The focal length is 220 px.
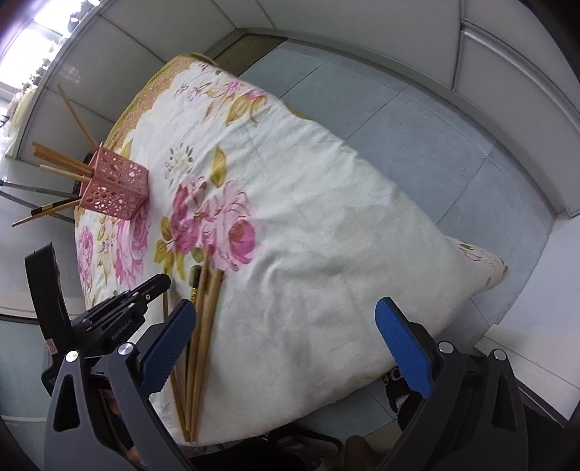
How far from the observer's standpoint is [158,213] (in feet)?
0.880

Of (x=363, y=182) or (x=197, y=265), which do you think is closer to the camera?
(x=363, y=182)

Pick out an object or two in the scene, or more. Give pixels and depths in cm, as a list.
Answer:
- loose chopsticks (204, 326): 19.6 cm
- grey tiled floor (417, 119): 44.2 cm
- pink holder (116, 187): 23.9 cm

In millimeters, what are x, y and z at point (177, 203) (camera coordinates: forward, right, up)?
(251, -134, 45)

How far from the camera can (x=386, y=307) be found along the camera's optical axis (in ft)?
0.331

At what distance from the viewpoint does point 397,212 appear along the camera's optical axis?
0.146 m

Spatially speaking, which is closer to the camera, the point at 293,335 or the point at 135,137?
the point at 293,335

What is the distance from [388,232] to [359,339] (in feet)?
0.258

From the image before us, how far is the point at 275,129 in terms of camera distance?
206 millimetres

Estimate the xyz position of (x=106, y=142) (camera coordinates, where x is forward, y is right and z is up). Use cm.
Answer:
(44.7, -52.2, 28.5)

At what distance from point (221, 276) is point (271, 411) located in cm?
13.6

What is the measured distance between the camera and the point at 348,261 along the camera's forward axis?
0.154 metres

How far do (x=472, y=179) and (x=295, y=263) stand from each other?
1.624 feet

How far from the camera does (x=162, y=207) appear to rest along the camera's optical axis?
266 millimetres

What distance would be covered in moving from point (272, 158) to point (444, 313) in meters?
0.194

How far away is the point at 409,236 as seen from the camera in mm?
139

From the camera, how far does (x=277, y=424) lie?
154mm

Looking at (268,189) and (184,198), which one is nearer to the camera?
(268,189)
